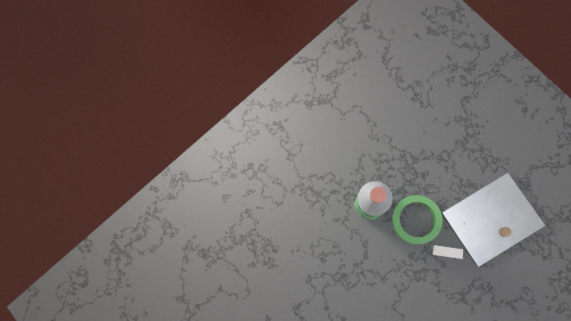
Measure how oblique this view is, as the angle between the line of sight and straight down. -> ~12°
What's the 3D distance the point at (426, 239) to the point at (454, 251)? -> ~6.9 cm
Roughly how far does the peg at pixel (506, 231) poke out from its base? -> ~1.7 cm
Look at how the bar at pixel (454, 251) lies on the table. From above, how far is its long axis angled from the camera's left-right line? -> ~8°
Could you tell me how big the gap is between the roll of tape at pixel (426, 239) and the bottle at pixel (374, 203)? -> ~1.9 cm
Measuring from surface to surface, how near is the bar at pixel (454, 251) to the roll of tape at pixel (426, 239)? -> ~1.3 cm
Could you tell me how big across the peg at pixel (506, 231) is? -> ~2.1 cm
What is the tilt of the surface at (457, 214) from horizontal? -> ~0°
